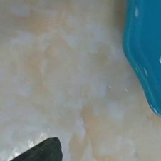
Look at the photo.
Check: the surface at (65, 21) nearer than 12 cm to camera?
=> Nope.
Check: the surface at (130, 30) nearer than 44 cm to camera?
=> Yep.
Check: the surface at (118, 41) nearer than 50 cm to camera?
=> Yep.
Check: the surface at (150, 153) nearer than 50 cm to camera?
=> Yep.
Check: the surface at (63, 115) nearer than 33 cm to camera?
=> Yep.
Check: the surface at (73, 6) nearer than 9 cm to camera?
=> Nope.
